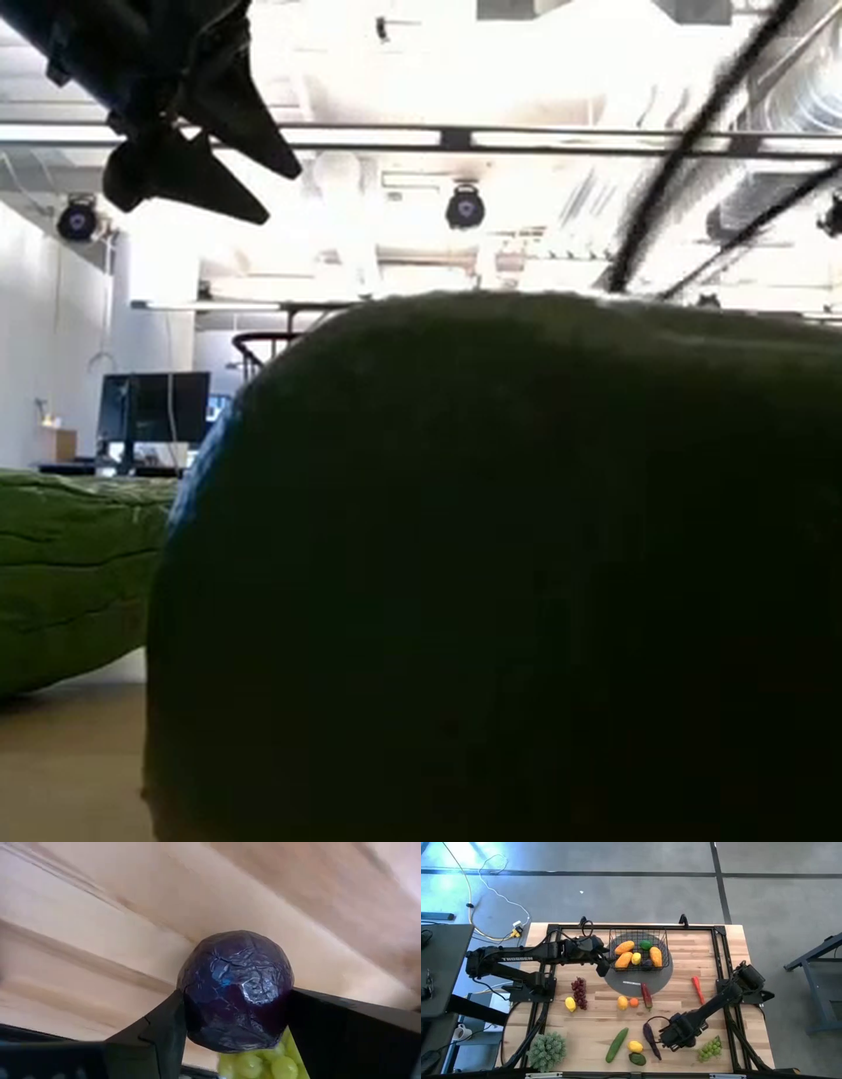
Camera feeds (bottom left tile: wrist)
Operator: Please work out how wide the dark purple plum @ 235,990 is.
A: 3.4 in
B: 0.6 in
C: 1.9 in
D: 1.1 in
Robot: C
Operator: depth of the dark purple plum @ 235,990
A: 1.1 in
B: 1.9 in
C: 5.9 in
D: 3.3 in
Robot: D
